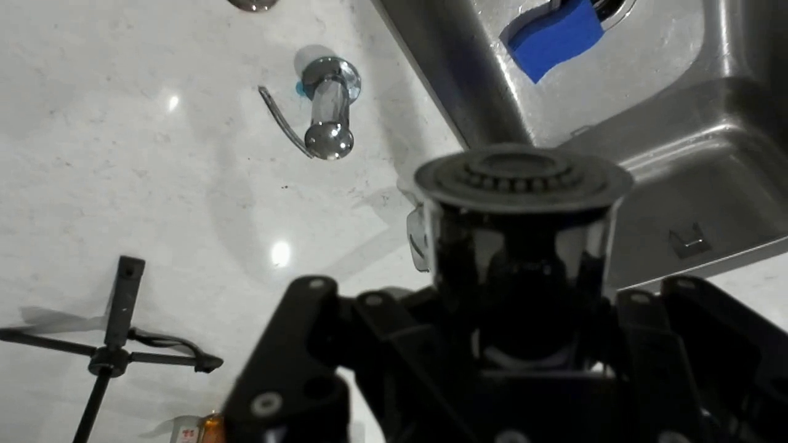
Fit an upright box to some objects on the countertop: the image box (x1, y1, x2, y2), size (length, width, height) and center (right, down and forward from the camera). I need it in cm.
chrome faucet: [259, 55, 361, 160]; [8.4, 3.6, 8.3]; [-7.0, -9.3, 36.8] cm

